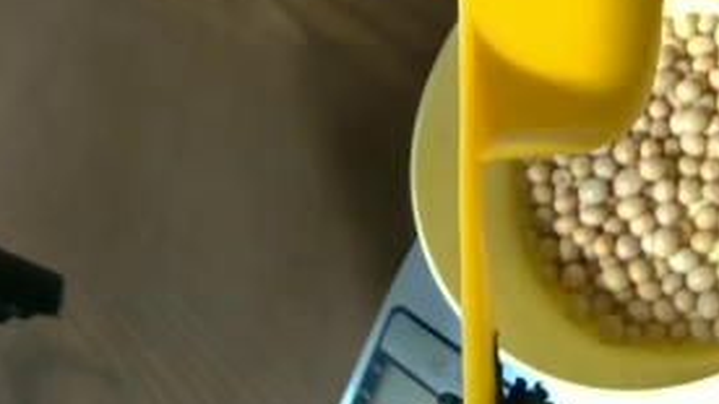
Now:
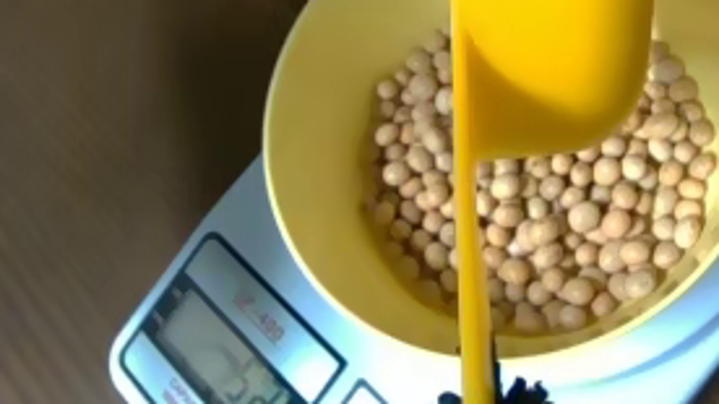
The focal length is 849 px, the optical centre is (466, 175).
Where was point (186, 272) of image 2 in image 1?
[381, 347]
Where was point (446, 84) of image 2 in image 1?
hidden
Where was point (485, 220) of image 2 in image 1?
[641, 245]
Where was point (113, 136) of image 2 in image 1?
[295, 234]
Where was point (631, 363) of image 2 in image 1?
out of view
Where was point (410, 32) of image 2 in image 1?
hidden
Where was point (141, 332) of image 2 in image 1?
out of view
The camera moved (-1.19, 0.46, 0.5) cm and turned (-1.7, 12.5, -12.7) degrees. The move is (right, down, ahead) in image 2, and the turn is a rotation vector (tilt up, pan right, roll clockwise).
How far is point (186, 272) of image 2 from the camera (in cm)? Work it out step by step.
Same point in image 1: (381, 347)
Lens distortion: small
Without the rotation = (381, 347) rotated by (1.7, -12.5, 12.7) degrees = (154, 284)
Disparity in x = 154 − 186 = -32 px
Pixels from centre = 154 − 466 = -312 px
Depth = (focal length × move right − pixels from centre × move ahead) ÷ disparity = (849 × (-1.19) − (-312) × 0.5) ÷ (-32) = (-1010.31 − (-156)) ÷ (-32) = -854.31 ÷ (-32) = 26.7 cm
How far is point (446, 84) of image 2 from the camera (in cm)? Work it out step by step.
Same point in image 1: hidden, so can't triangulate
Depth ≈ 23.7 cm
